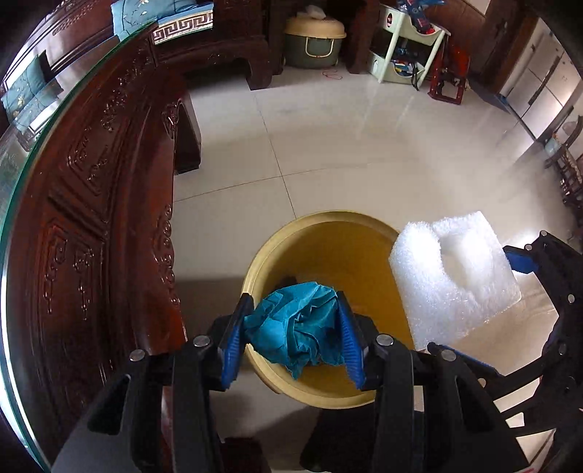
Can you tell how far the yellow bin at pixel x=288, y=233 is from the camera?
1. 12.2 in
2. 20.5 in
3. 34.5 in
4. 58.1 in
1.

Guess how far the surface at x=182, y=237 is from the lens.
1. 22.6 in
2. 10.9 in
1.

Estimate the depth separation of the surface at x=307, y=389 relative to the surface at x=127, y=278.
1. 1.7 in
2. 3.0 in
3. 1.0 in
2.

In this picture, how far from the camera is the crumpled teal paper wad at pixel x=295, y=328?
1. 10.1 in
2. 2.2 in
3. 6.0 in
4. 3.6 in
4.

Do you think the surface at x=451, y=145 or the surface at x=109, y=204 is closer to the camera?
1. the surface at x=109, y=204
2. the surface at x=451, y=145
1.

